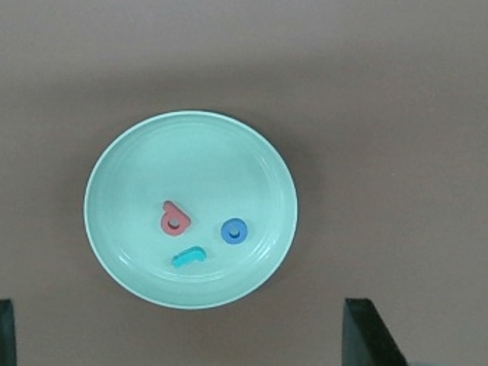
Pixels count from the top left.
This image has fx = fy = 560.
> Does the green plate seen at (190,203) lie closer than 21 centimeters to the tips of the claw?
Nope
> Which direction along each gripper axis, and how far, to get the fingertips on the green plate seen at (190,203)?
Left by 1.5 centimeters, down by 6.9 centimeters and forward by 37.0 centimeters
